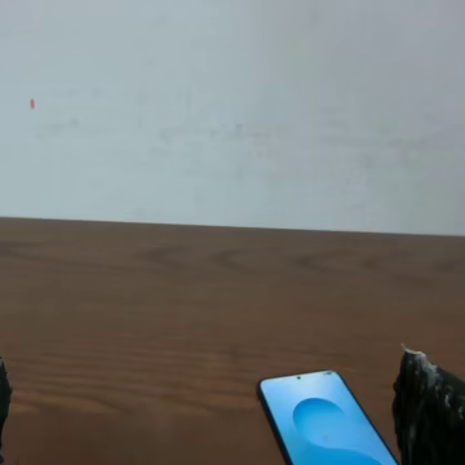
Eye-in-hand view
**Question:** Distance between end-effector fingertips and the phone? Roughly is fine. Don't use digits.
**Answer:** twenty-six centimetres

